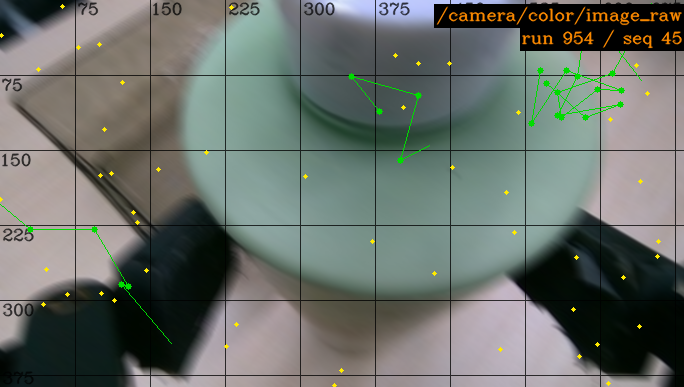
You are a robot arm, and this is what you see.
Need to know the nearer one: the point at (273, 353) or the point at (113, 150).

the point at (273, 353)

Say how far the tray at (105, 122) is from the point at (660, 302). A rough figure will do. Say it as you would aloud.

three hundred eighteen millimetres

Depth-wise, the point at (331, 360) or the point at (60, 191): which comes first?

the point at (331, 360)

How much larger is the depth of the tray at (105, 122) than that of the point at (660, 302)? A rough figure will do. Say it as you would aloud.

one hundred ninety-nine millimetres

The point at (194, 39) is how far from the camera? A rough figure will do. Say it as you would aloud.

two hundred seventy-nine millimetres

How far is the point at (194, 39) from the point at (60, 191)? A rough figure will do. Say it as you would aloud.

one hundred fifty-seven millimetres

